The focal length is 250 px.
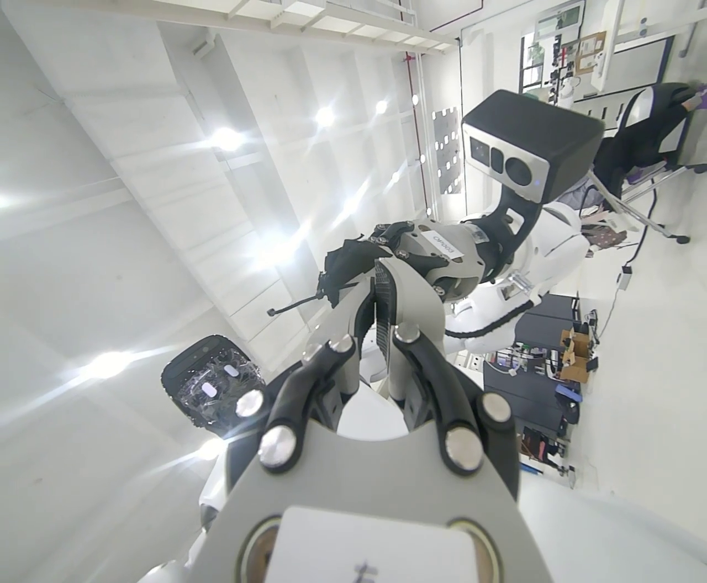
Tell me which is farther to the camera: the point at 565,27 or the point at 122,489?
the point at 565,27

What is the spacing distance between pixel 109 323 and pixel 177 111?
10.366 feet

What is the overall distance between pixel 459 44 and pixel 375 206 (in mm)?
4174

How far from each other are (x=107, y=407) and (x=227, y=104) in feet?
15.796

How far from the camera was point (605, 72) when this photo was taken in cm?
176.7

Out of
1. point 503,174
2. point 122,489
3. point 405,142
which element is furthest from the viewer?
point 405,142

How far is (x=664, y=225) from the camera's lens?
1936mm

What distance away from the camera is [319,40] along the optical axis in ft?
15.364

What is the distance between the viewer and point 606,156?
1.840 metres

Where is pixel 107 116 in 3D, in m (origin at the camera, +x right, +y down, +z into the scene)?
(-3.348, -1.962, 3.076)

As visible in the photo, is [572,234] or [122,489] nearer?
[572,234]

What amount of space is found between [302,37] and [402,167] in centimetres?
335.0

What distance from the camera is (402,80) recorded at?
6445 mm

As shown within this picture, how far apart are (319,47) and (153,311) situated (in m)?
5.513

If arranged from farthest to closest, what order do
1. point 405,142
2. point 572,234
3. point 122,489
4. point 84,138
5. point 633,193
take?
point 405,142, point 122,489, point 84,138, point 633,193, point 572,234

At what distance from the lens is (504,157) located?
138mm

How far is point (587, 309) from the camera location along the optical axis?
381.8cm

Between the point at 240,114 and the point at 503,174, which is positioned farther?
the point at 240,114

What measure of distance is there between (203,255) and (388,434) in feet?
14.863

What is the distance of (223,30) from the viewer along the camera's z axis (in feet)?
11.931

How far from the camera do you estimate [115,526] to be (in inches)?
134.02

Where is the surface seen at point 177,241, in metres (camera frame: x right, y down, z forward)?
(-2.962, -0.465, 3.677)

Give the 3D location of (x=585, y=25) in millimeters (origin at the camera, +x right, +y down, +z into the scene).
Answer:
(3680, -4310, 4265)
